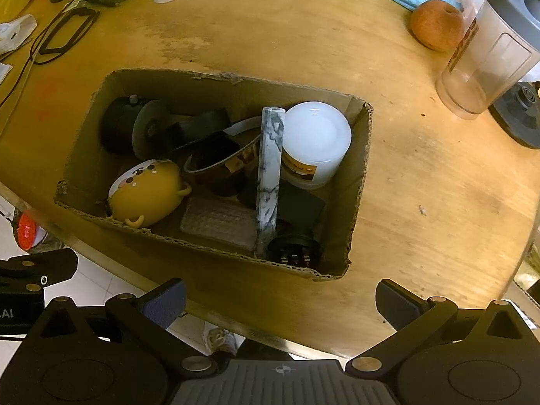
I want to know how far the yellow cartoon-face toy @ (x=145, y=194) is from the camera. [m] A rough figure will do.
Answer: about 0.21 meters
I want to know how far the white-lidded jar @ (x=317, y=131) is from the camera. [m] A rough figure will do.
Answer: about 0.21 meters
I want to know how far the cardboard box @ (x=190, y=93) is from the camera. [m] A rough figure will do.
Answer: about 0.24 meters
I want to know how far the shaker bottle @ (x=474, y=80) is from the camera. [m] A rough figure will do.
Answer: about 0.24 meters
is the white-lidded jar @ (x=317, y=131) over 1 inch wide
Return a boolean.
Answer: true
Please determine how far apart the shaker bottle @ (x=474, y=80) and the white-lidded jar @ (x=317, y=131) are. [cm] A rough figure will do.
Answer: about 21 centimeters
